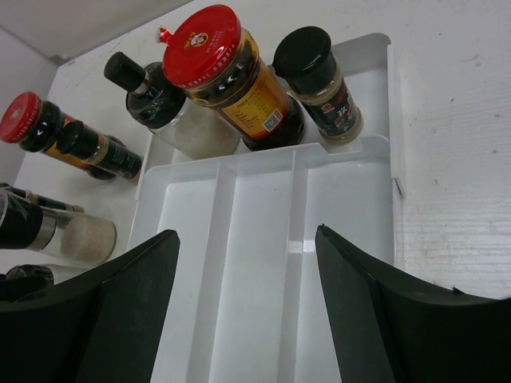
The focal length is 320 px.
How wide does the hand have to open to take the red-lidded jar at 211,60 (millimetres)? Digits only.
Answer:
57
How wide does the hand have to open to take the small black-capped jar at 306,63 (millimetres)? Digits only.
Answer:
37
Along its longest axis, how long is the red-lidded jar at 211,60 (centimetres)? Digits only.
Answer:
12.6
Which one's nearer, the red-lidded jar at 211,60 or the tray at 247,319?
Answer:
red-lidded jar
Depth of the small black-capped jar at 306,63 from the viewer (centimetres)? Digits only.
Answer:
20.4
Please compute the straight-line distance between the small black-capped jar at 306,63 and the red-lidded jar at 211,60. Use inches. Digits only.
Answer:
2.4
